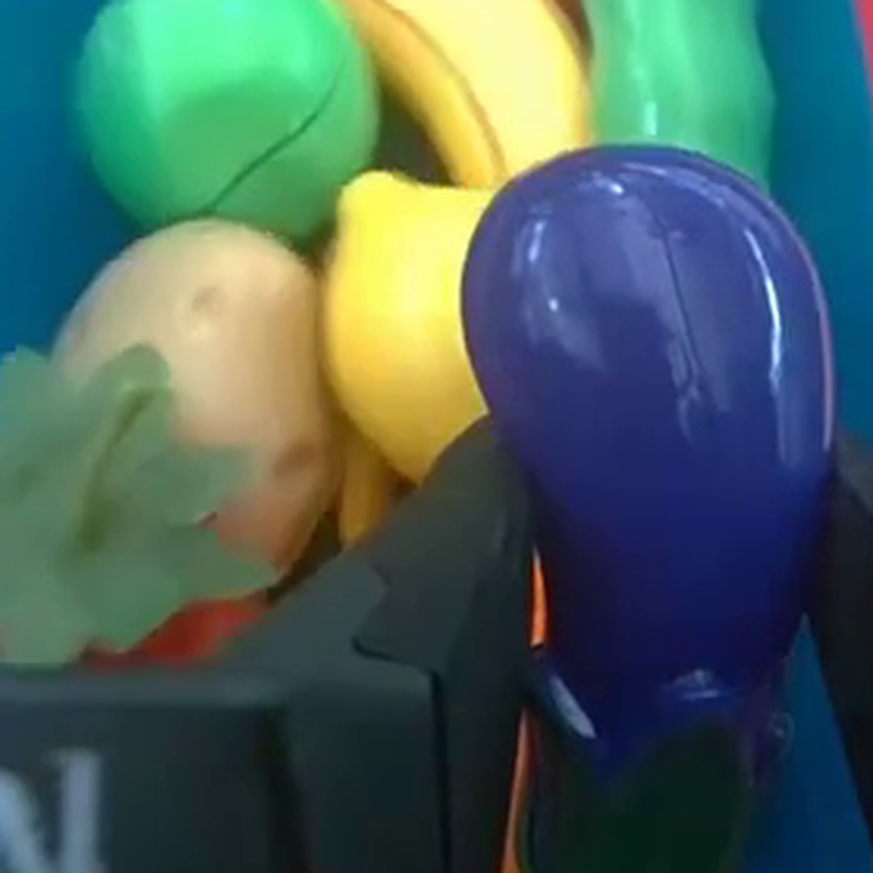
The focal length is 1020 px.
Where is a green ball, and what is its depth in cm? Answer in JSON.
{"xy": [230, 98], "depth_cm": 15.7}
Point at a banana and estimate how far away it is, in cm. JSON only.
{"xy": [460, 23], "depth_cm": 17.7}
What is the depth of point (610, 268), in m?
0.090
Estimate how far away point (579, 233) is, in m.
0.091
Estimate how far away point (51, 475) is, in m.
0.114
